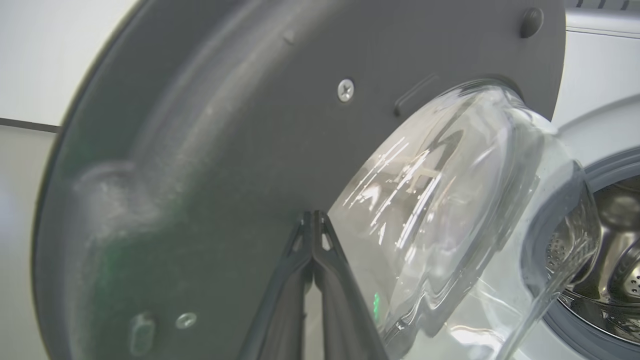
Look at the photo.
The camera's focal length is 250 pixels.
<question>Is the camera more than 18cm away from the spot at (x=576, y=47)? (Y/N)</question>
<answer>Y</answer>
